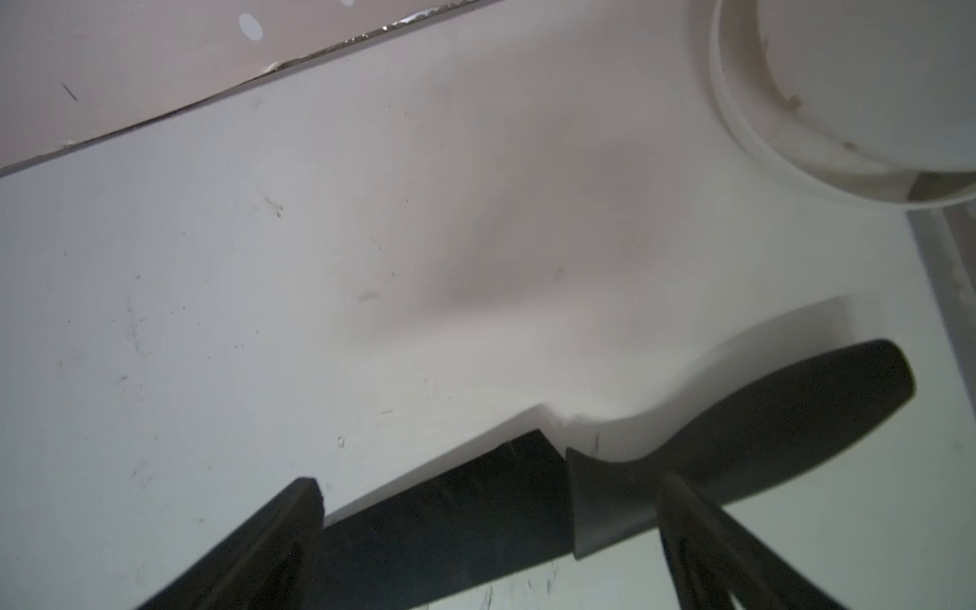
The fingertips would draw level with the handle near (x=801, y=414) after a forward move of 2.7 centimetres.
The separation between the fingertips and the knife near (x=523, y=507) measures 5.5 centimetres.
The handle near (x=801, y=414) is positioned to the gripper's right.
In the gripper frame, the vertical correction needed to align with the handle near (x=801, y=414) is 0.5 centimetres up.
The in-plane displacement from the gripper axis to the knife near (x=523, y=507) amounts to 1.5 centimetres right and 4.5 centimetres down.
